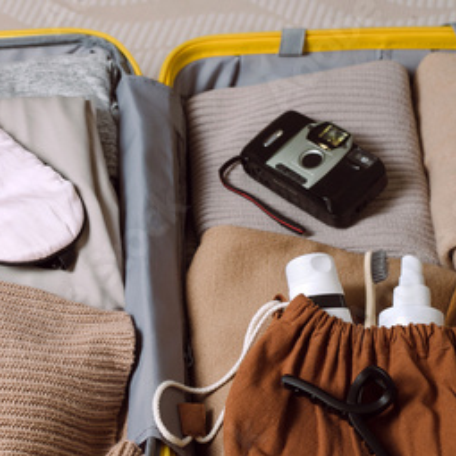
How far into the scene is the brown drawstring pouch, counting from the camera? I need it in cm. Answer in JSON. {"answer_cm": 83.7}
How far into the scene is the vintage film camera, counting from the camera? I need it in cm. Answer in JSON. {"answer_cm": 101.5}
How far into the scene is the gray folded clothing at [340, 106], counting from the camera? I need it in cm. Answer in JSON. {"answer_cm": 106.9}
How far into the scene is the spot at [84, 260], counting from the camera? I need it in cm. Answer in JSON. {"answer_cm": 98.1}
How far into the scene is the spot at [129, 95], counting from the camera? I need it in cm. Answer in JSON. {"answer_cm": 107.0}
